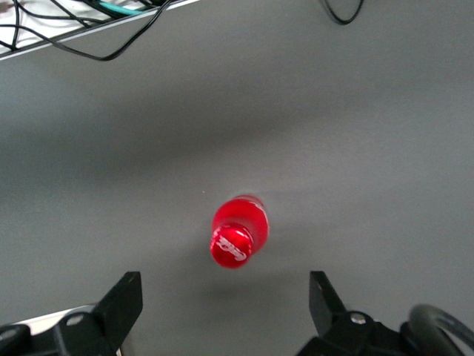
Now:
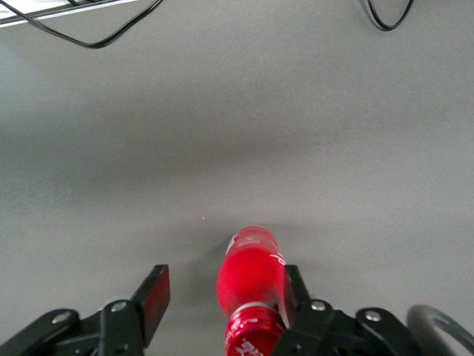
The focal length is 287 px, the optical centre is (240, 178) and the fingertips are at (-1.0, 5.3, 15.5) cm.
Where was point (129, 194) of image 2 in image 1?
[140, 177]
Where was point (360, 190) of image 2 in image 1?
[332, 158]
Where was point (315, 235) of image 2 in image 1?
[297, 199]
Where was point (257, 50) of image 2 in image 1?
[238, 50]
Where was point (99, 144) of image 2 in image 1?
[114, 139]
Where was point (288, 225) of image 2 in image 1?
[274, 192]
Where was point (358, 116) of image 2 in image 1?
[326, 98]
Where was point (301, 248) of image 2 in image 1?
[286, 211]
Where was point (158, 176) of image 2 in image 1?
[163, 161]
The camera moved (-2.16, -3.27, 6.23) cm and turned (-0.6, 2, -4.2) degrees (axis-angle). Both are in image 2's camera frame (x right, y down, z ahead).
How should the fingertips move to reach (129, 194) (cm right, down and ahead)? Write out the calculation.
In image 1: (140, 177)
Lens distortion: small
Corrected for the turn = (140, 177) rotated by (0.6, -2, 4.2) degrees = (129, 166)
Shift in y = 166 - 194 = -28 px
Pixels from centre = 166 - 178 = -12 px
Depth = (focal length * move down - pixels from centre * move ahead) / shift = (287 * (-3.27) - (-12) * 6.23) / (-28) = (-938.49 - (-74.76)) / (-28) = -863.73 / (-28) = 30.8 cm
Right of the camera = (x - centre x) * depth / focal length = (129 - 240) * 30.8 / 287 = -11.9 cm
Down from the camera = (y - centre y) * depth / focal length = (194 - 178) * 30.8 / 287 = 1.7 cm
From the fingertips = (right, down, depth) - fingertips = (-11.9, 1.7, 30.8) - (-1.0, 5.3, 15.5) = (-10.9, -3.6, 15.3) cm
Would closing now pinch that exact spot? no
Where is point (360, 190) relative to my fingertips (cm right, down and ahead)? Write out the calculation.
In image 1: (332, 158)
Lens distortion: small
Corrected for the turn = (332, 158) rotated by (0.6, -2, 4.2) degrees = (322, 162)
Shift in x = 322 - 360 = -38 px
Pixels from centre = 322 - 240 = 82 px
Depth = (focal length * move right - pixels from centre * move ahead) / shift = (287 * (-2.16) - 82 * 6.23) / (-38) = (-619.92 - 510.86) / (-38) = -1130.78 / (-38) = 29.8 cm
Right of the camera = (x - centre x) * depth / focal length = (360 - 240) * 29.8 / 287 = 12.5 cm
Down from the camera = (y - centre y) * depth / focal length = (190 - 178) * 29.8 / 287 = 1.2 cm
From the fingertips = (right, down, depth) - fingertips = (12.5, 1.2, 29.8) - (-1.0, 5.3, 15.5) = (13.5, -4.1, 14.3) cm
Would closing now pinch that exact spot? no
